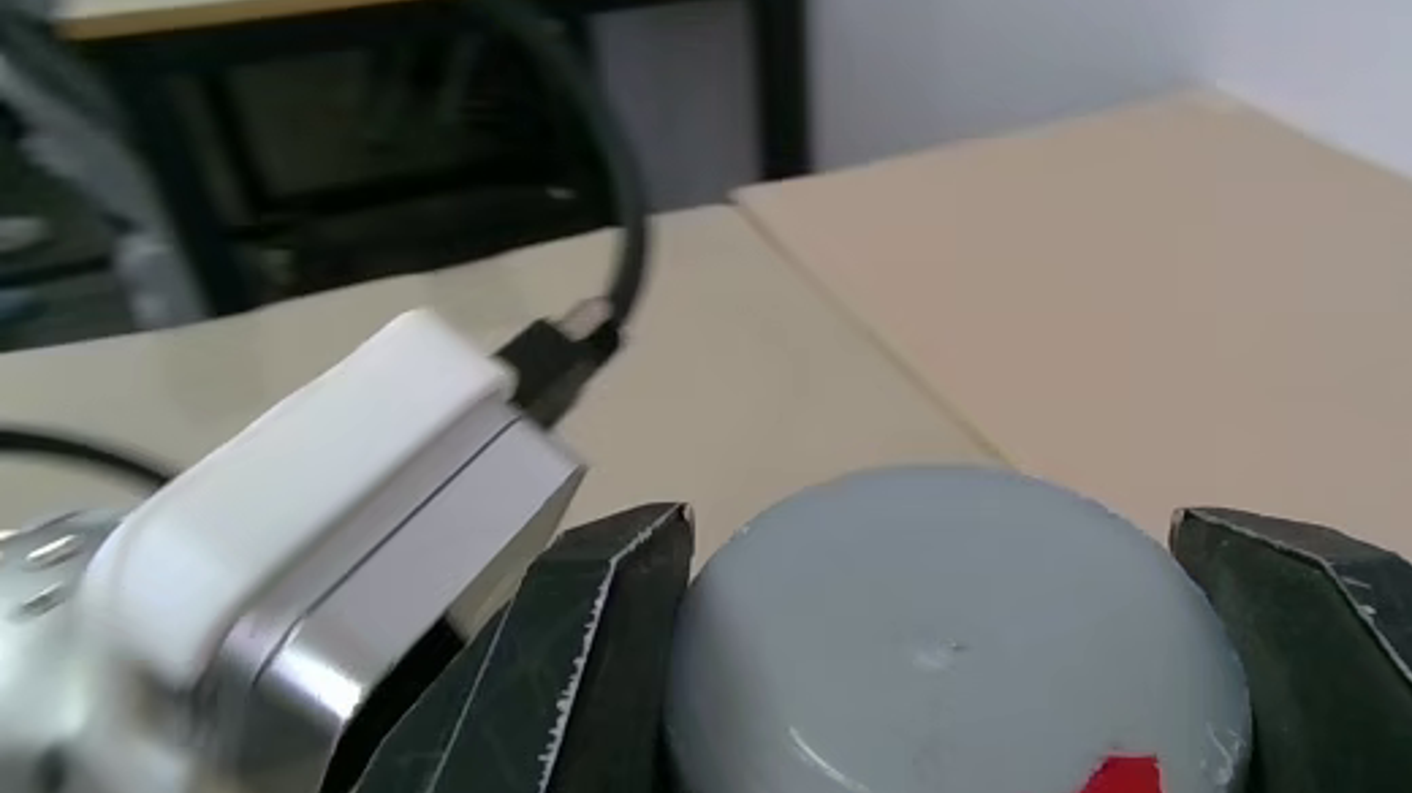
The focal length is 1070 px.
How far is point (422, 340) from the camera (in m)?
0.12
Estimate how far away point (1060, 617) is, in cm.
8.5
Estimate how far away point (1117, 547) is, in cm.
9.2
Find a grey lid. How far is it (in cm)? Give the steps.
Pixel: (938, 639)
Edges: (668, 722), (1246, 742)
Size in the image = √((1246 − 668)² + (742 − 722)²) = 578 px
Actual size ≈ 4.2 cm
Depth = focal length × actual size / size in the image = 1070 × 4.2 / 578 = 7.8 cm
